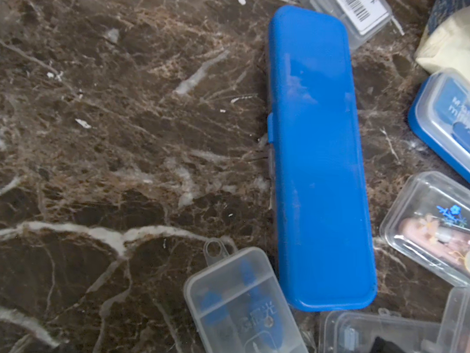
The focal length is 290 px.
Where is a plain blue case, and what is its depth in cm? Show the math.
Location: (325, 239)
Edges: (306, 10), (330, 309)
Size in the image = sqrt((330 - 306)^2 + (309 - 10)^2) = 300 px
Physical size ≈ 15.7 cm
Depth = focal length * physical size / size in the image = 290 * 15.7 / 300 = 15.2 cm
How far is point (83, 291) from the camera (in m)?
0.131
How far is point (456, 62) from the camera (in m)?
0.206
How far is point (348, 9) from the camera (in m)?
0.184
